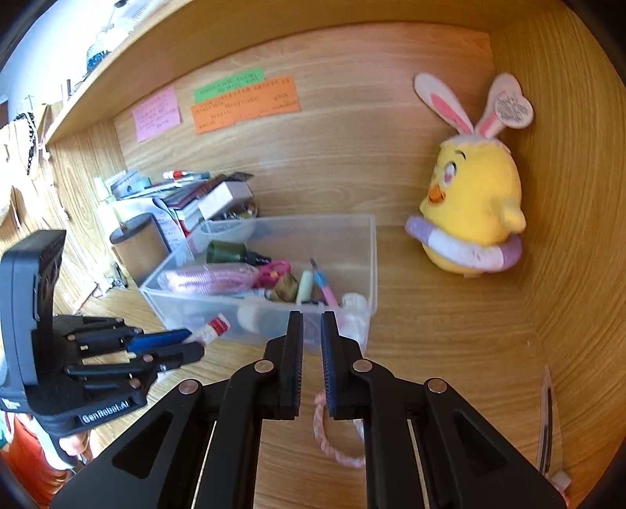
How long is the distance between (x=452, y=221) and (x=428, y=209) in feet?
0.159

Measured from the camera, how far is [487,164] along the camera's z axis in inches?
7.38

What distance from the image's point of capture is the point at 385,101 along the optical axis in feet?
0.943

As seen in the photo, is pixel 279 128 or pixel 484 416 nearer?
pixel 484 416

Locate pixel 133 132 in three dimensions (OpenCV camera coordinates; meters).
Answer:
(-0.408, -0.295, 0.393)

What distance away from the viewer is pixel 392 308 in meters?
0.262

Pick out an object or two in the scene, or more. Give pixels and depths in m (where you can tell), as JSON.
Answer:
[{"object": "pink braided hair tie", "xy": [323, 435]}, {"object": "bin", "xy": [374, 251], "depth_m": 0.231}]

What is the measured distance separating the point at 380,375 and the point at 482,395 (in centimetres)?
17.9

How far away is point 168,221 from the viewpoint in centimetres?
37.1

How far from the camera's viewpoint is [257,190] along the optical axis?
42.7 cm

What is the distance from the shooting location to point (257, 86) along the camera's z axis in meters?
0.311

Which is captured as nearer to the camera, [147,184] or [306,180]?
[306,180]

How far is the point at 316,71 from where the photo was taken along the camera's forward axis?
0.281m

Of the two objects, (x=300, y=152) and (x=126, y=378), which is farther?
(x=300, y=152)

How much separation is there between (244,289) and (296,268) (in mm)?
95

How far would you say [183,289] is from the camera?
0.746ft

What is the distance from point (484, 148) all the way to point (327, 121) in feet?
0.759

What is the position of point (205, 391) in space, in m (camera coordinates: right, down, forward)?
(-0.035, 0.044, 0.067)
